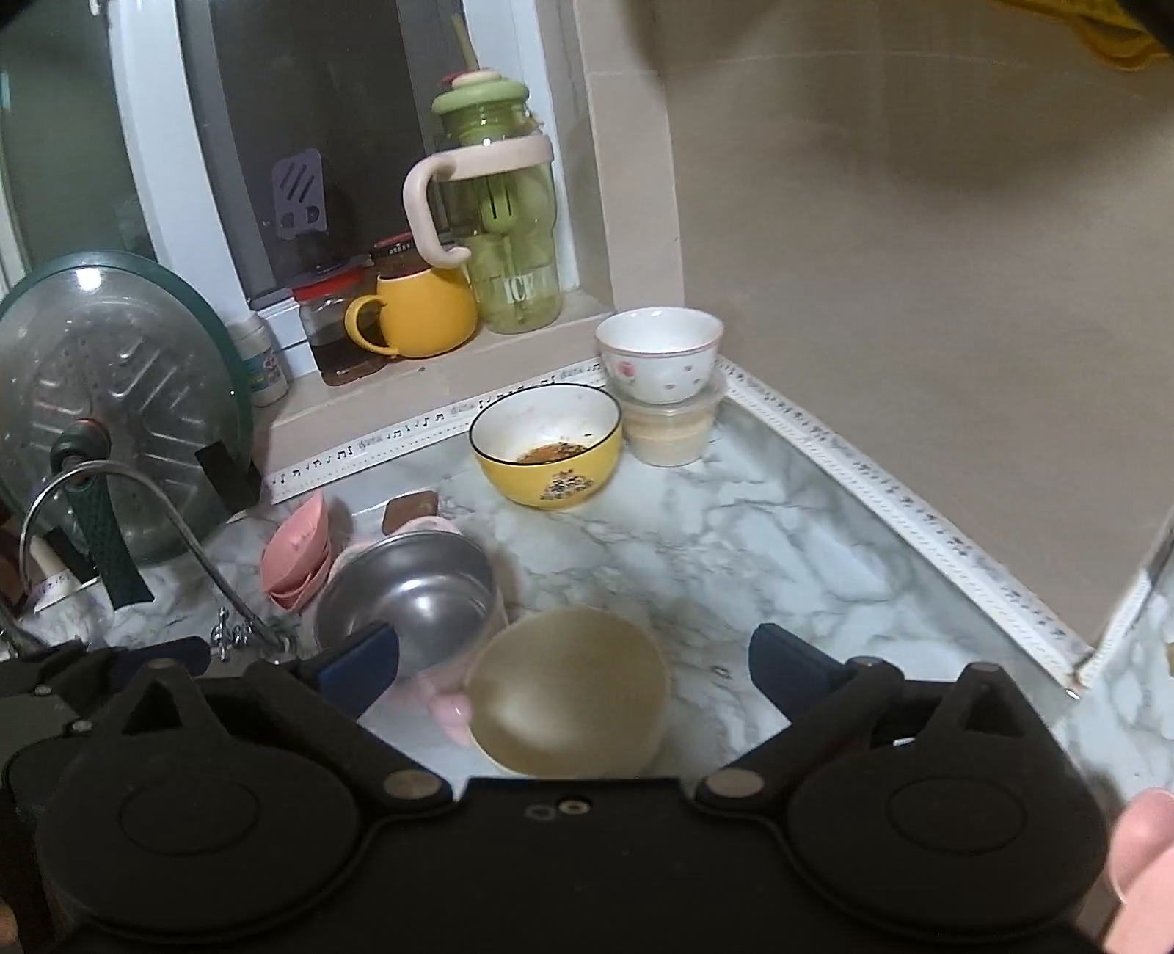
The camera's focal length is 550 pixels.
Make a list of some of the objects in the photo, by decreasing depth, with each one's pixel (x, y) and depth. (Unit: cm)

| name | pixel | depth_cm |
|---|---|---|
| yellow bowl | [517, 424] | 51.2 |
| clear plastic food container | [676, 434] | 48.5 |
| yellow mug | [431, 312] | 45.7 |
| glass jar | [398, 256] | 43.2 |
| glass jar | [323, 303] | 42.9 |
| pink bowl | [299, 547] | 42.3 |
| white floral bowl | [664, 355] | 41.7 |
| stainless steel bowl | [439, 591] | 37.8 |
| metal faucet | [224, 638] | 37.2 |
| beige bowl | [571, 693] | 27.8 |

